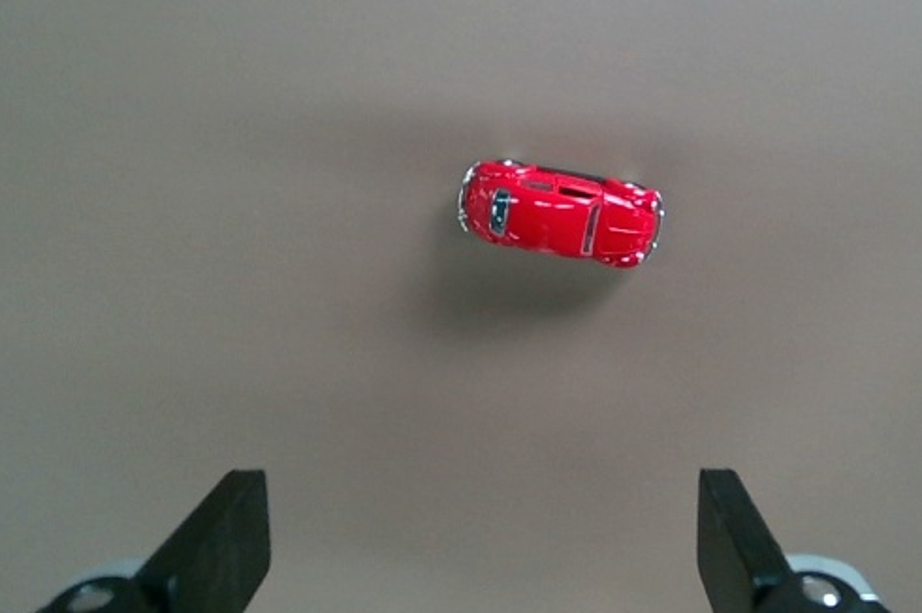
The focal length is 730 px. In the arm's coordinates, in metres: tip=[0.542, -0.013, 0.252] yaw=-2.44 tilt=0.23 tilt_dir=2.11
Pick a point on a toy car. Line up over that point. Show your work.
Toy car: at (522, 205)
Where the gripper would land: (525, 198)
Offset right in the image ≈ -0.002 m
Offset up in the image ≈ -0.004 m
Image right, in the arm's axes = (cos(yaw), sin(yaw)) = (cos(-2.44), sin(-2.44)) = (-0.764, -0.645)
Image up, in the arm's axes = (-sin(yaw), cos(yaw)) = (0.645, -0.764)
Move = offset right × image right + offset up × image up = -0.002 × (-0.764, -0.645) + (-0.004) × (0.645, -0.764) = (-0.001, 0.004) m
Target = tip + move = (0.542, -0.013) + (-0.001, 0.004) = (0.541, -0.009) m
Distance to move = √((-0.001)² + 0.004²) = 0.004 m
Lined up to begin with (within 0.02 m)? 0.004 < 0.02, so yes
